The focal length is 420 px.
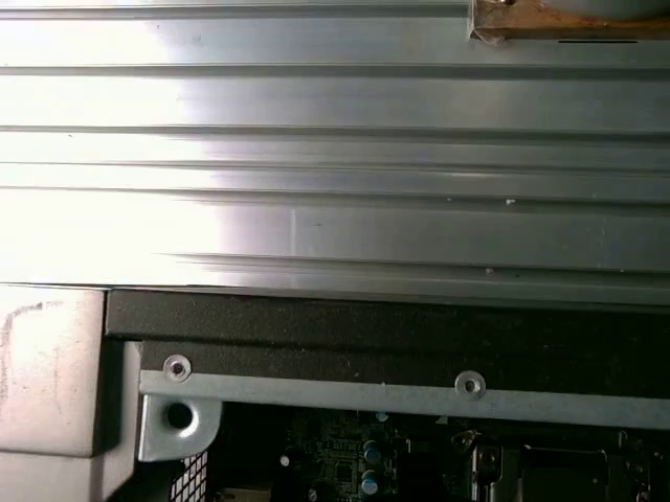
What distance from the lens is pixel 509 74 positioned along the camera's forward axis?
24.4 cm

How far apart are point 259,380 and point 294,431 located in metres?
0.158

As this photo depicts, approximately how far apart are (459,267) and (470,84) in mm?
110

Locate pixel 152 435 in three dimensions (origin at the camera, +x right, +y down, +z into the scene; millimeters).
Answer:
(-34, 33, 76)

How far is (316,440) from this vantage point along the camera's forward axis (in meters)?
0.214

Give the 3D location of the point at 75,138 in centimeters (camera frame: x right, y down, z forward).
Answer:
(-16.2, -7.4, 25.6)

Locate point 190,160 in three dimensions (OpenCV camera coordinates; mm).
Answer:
(-88, -58, 251)

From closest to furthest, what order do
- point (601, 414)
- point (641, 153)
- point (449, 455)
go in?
1. point (601, 414)
2. point (449, 455)
3. point (641, 153)

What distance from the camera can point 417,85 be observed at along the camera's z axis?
0.247m

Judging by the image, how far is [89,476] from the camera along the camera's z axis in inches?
2.99

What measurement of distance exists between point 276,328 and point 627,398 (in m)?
0.060

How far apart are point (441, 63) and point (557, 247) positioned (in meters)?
0.130

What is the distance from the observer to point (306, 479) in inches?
8.31

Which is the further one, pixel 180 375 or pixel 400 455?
pixel 400 455

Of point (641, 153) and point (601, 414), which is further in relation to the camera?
point (641, 153)

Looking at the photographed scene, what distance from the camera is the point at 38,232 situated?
0.256m

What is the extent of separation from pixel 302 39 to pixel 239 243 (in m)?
0.130

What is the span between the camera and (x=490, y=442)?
204 mm

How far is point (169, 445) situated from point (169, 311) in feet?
0.082

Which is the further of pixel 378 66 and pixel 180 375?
pixel 378 66

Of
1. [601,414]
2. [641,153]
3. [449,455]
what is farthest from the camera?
[641,153]

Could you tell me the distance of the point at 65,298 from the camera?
3.05 inches

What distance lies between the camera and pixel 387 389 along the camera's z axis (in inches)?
2.72
